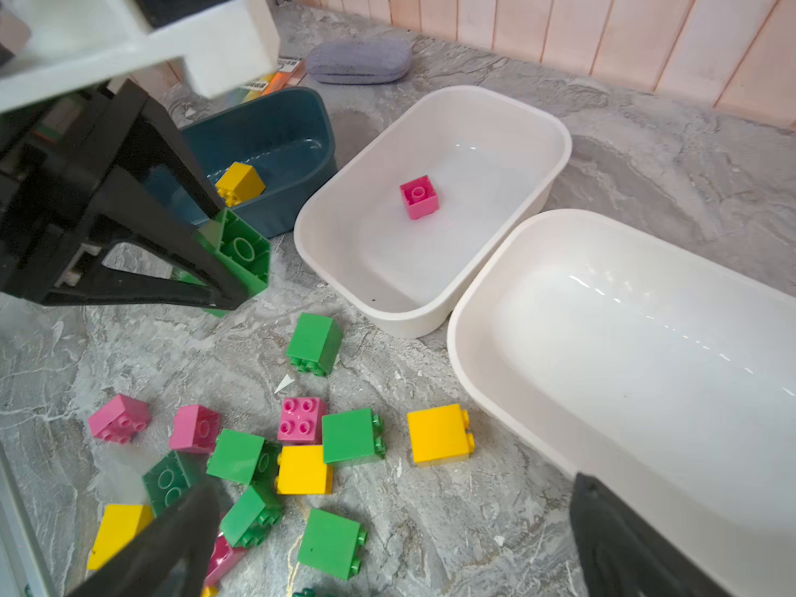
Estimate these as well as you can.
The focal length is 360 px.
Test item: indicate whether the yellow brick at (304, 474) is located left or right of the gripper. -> Going by the photo, left.
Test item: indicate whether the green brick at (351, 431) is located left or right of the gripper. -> Going by the photo, left.
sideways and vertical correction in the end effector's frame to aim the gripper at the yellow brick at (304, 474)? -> Go 6.1 centimetres to the left and 14.8 centimetres down.
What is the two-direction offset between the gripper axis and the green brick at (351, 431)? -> The alignment correction needed for the green brick at (351, 431) in the gripper's own frame is 2.5 centimetres to the left and 11.5 centimetres down.
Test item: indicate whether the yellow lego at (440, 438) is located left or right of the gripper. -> Going by the photo, right.
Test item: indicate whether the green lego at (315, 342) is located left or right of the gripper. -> Going by the photo, left.
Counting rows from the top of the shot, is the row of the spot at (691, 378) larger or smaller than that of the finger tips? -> The row number is smaller for the spot at (691, 378).
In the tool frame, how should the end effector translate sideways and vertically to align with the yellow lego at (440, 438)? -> The alignment correction needed for the yellow lego at (440, 438) in the end effector's frame is 3.8 centimetres to the right and 10.9 centimetres down.
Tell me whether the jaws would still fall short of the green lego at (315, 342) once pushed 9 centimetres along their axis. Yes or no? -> yes
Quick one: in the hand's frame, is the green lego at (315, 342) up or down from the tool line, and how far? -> The up/down offset of the green lego at (315, 342) from the tool axis, in the tool frame, is 8.3 centimetres down.
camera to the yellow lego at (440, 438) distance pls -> Its depth is about 25.0 centimetres.
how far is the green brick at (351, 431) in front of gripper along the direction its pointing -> 13.1 centimetres in the pointing direction.
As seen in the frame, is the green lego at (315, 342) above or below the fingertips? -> The green lego at (315, 342) appears above the fingertips in the frame.
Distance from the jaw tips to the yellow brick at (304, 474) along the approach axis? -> 12.4 centimetres from the fingertips.
